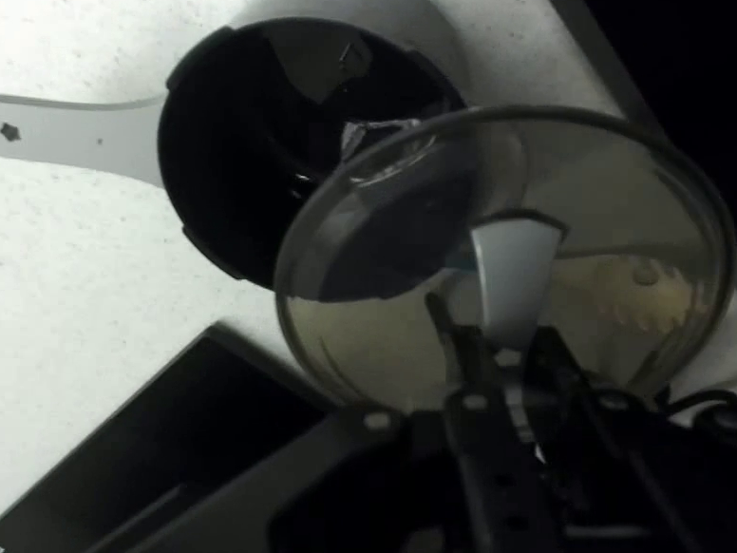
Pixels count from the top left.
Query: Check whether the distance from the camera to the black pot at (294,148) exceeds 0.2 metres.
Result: Yes
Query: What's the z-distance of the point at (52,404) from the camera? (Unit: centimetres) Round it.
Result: Approximately 47 centimetres
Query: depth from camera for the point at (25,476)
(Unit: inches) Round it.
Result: Approximately 21 inches
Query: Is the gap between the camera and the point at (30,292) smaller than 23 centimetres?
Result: No
